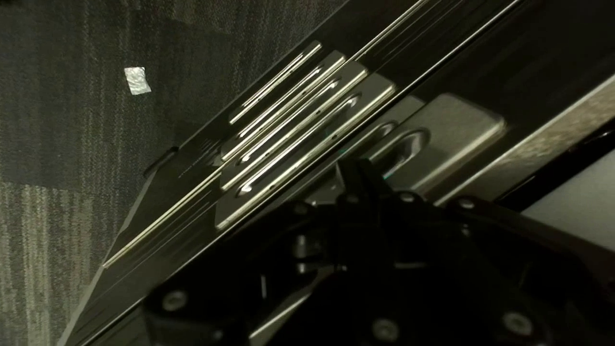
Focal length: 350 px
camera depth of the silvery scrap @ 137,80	94.5 cm.
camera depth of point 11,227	108.0 cm.
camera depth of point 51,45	87.6 cm.
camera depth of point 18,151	98.1 cm.
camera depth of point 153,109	98.6 cm.
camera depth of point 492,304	7.0 cm.
